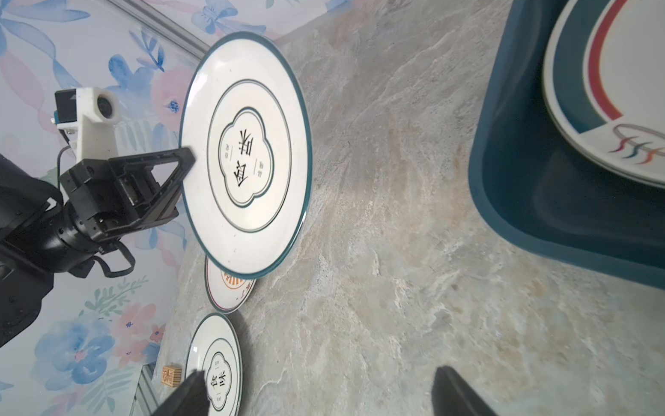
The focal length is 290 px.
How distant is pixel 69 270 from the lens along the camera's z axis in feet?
0.969

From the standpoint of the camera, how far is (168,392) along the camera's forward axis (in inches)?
21.57

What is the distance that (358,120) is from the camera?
37.6cm

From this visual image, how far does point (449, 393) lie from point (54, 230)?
1.175ft

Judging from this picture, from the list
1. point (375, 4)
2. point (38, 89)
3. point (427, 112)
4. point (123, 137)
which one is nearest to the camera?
point (427, 112)

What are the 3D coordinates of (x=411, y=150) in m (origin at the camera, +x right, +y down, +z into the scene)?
(0.083, -0.056, 0.314)

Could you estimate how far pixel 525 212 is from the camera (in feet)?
0.707

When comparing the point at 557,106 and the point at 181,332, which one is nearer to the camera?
the point at 557,106

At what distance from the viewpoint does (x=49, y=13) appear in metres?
0.519

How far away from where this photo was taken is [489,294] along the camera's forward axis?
0.233 metres

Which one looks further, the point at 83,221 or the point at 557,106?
the point at 83,221

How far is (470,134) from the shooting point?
27.6cm

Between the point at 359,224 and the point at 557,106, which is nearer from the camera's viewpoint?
the point at 557,106

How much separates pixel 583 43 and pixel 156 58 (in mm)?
750

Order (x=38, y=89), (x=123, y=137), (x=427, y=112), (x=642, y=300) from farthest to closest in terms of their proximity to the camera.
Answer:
(x=123, y=137)
(x=38, y=89)
(x=427, y=112)
(x=642, y=300)

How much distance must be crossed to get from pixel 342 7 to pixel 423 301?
1.395 ft

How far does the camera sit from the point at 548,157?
220 mm

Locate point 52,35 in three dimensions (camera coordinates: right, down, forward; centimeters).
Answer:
(-52.4, -29.9, 52.3)

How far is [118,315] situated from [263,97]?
26.72 inches

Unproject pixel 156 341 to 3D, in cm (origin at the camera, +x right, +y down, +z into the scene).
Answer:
(-44.2, 31.2, 68.2)

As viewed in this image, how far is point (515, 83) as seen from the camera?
0.207 metres

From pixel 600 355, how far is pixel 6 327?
1.601 feet

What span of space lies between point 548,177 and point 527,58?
0.079 metres
